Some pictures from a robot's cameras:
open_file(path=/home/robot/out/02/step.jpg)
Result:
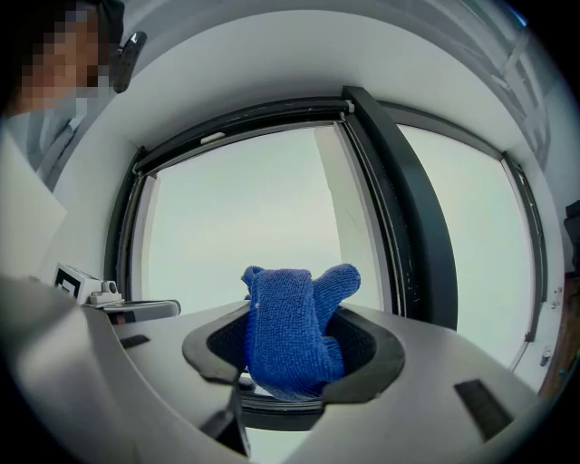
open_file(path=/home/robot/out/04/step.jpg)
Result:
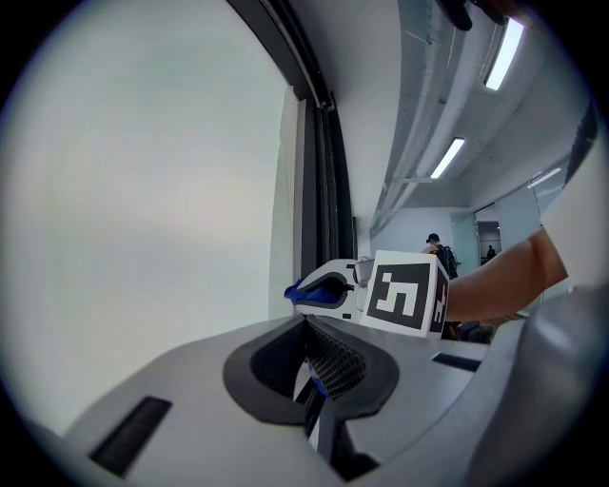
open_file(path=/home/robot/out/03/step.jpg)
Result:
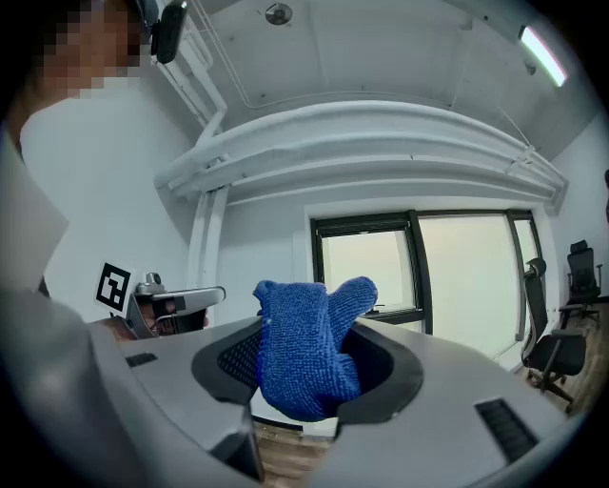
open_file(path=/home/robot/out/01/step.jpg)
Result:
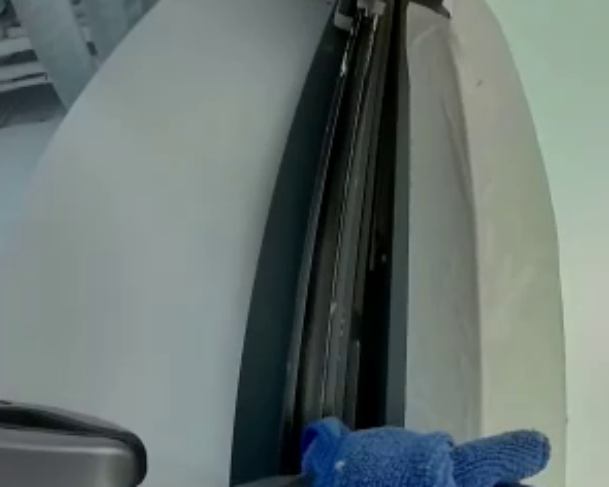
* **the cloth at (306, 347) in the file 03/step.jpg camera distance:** 0.066 meters
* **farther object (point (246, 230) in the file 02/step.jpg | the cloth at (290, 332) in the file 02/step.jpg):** point (246, 230) in the file 02/step.jpg
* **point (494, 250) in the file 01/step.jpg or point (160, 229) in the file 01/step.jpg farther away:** point (160, 229) in the file 01/step.jpg
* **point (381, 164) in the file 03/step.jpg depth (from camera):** 0.912 meters
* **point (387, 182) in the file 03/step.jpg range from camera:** 0.940 meters
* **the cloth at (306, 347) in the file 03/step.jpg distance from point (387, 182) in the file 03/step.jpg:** 1.181 meters
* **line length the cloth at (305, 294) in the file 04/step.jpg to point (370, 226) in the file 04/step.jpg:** 2.560 meters
